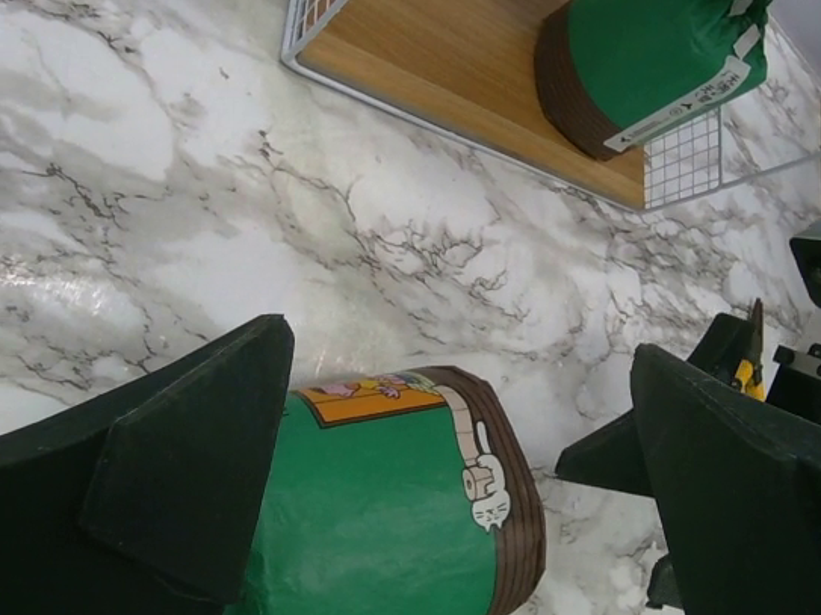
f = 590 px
What's the forward offset of the green roll at pixel <655, 44> from the fingertips along the tool axis?
Answer:
25.3cm
Does the wooden board at pixel <434, 37> lie left or right of the jaws?
Answer:
Left
Give the depth of the wooden board at pixel <434, 37> relative to the camera.
Answer:
36.2cm
